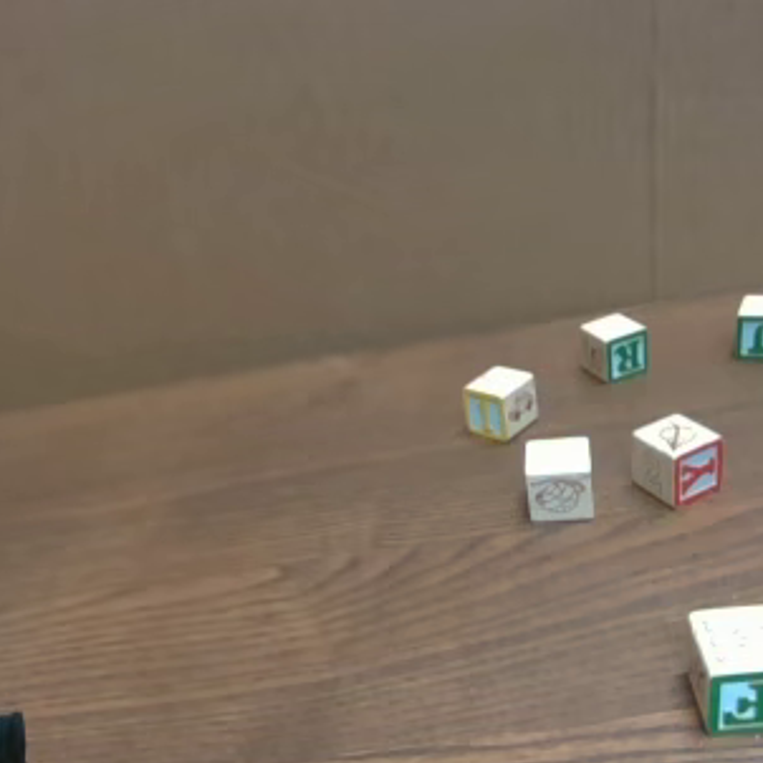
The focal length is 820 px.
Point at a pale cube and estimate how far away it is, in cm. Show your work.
Pixel: (746, 673)
Edge pixels: (742, 608), (750, 732)
Apparent size = sqrt((750 - 742)^2 + (732 - 608)^2) = 124 px
Real size ≈ 4.1 cm
Distance from the camera = focal length * real size / apparent size = 820 * 4.1 / 124 = 27.1 cm
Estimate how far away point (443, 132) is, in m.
0.552
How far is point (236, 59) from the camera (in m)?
0.534
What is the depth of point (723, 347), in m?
0.523
